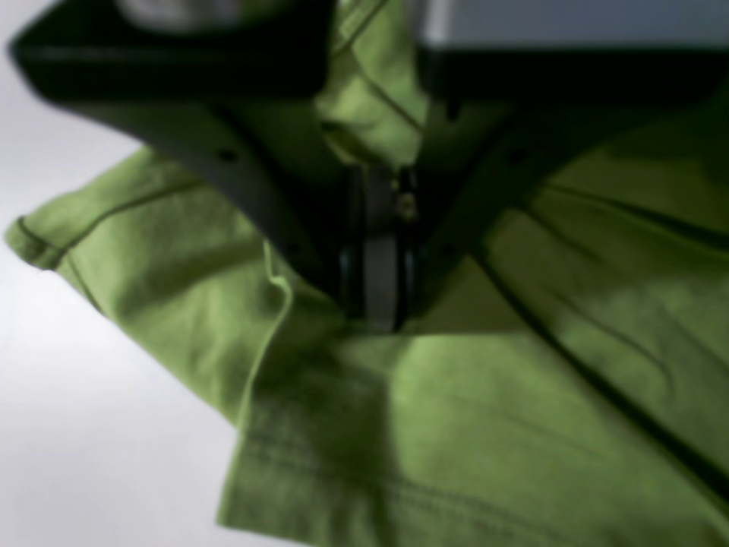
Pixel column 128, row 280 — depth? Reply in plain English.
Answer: 125 mm, roughly.
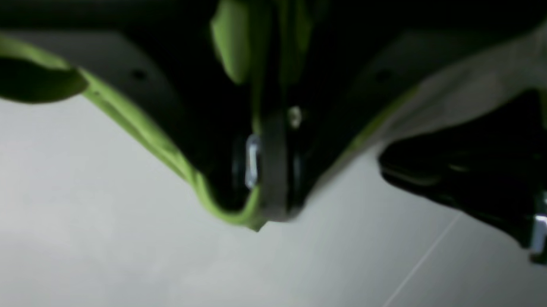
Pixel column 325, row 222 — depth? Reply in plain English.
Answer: 257 mm, roughly.
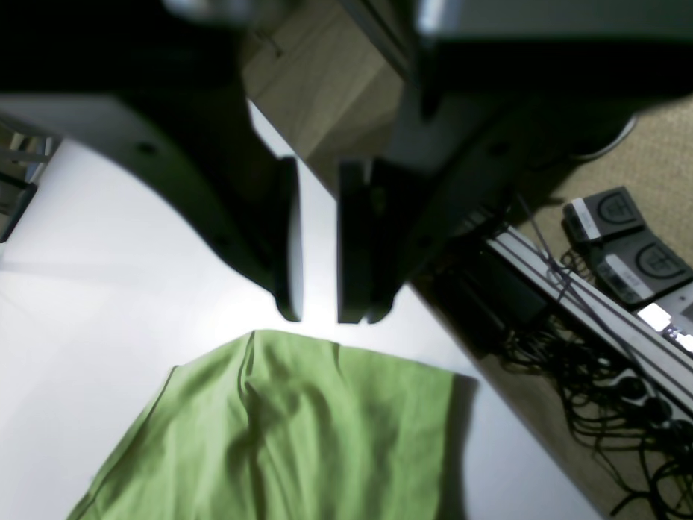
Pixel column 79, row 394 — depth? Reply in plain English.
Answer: 360 mm, roughly.
